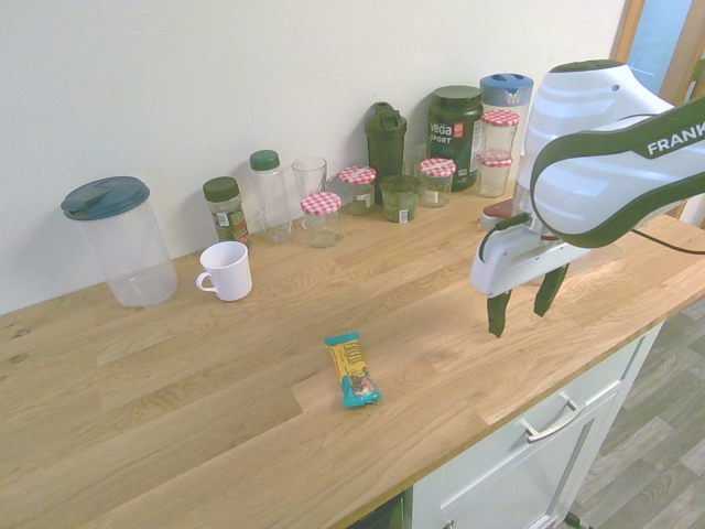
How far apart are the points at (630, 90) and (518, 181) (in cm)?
13.8
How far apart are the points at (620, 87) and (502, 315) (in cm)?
29.3
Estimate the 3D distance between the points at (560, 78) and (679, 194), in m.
0.18
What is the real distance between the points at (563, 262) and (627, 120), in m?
0.23
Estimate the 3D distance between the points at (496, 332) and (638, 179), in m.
0.33
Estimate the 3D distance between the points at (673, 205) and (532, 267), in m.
0.18
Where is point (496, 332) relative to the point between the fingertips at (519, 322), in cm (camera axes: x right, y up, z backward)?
-4.1, -1.1, 2.4
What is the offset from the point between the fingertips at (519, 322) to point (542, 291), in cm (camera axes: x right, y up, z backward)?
3.2, 4.5, 0.4
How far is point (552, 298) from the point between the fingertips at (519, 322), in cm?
5.7
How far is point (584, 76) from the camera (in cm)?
40.9
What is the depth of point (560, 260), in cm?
56.1
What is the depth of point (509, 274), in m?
0.52
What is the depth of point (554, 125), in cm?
43.7
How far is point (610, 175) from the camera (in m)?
0.33
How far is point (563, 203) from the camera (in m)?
0.36
